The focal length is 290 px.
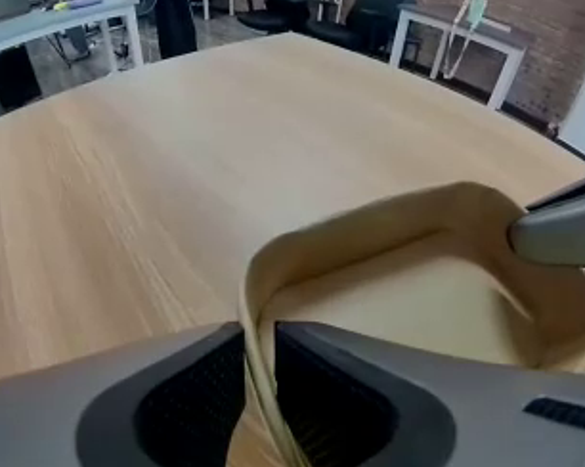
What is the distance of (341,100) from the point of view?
408 millimetres

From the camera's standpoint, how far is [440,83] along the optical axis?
2.45 meters

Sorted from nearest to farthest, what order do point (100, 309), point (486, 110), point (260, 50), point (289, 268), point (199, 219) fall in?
point (289, 268), point (100, 309), point (199, 219), point (486, 110), point (260, 50)

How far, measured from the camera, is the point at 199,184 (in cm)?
26.8

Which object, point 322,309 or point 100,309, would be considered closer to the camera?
point 322,309

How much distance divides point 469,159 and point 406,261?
26.9cm

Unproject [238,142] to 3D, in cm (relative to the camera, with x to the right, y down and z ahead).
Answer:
(-6.2, -10.4, 31.7)

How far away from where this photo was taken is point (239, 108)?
36.6 centimetres

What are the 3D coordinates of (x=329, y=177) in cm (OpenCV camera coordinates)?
(3.9, -5.7, 29.3)

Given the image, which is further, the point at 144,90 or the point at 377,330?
the point at 144,90

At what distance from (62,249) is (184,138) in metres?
0.18

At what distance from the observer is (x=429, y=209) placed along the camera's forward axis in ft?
0.53

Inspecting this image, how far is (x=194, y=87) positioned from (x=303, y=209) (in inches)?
11.76

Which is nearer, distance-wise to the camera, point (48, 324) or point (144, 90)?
point (48, 324)

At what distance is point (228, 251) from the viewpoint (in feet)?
0.74

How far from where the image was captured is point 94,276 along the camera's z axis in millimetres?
195

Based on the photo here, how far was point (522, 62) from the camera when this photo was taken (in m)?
1.93

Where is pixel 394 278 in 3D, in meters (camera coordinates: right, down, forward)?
(0.056, 0.025, 0.158)

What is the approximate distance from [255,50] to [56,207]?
500 millimetres

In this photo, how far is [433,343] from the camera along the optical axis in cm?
15.1

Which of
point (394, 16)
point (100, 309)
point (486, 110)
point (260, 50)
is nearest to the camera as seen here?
point (100, 309)

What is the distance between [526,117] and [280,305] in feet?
10.29

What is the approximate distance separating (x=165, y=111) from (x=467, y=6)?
72.25 inches
